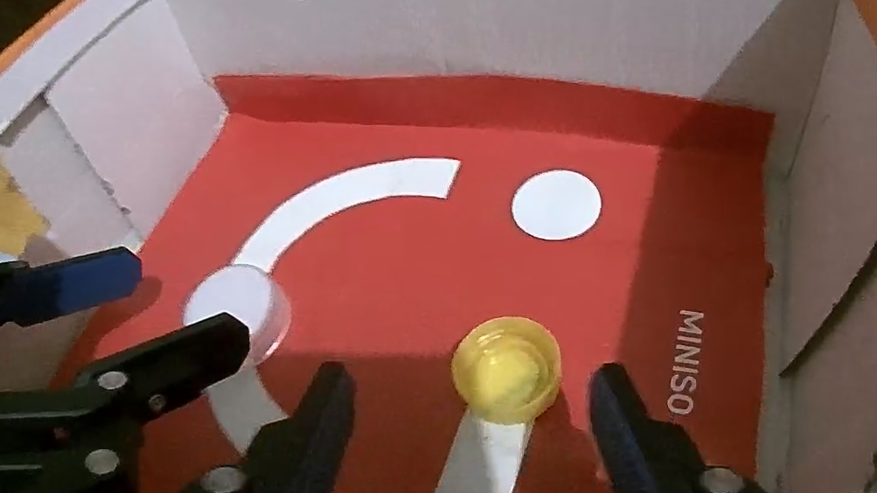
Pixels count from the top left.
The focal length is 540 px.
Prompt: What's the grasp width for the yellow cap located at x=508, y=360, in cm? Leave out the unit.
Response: 3.1

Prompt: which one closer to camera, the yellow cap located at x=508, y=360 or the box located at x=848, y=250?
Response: box

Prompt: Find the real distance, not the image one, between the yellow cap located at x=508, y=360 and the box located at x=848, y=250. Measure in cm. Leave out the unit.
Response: 9.9

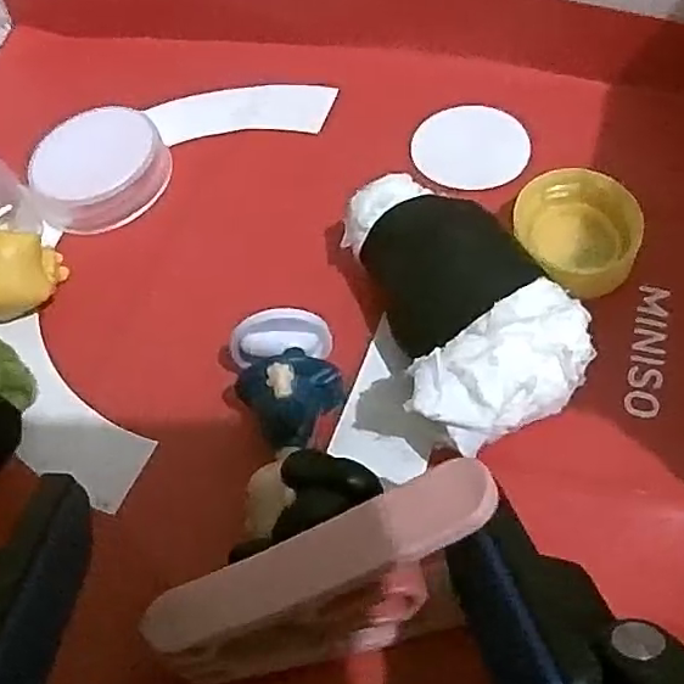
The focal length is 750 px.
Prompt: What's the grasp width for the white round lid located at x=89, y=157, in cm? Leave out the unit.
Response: 3.7

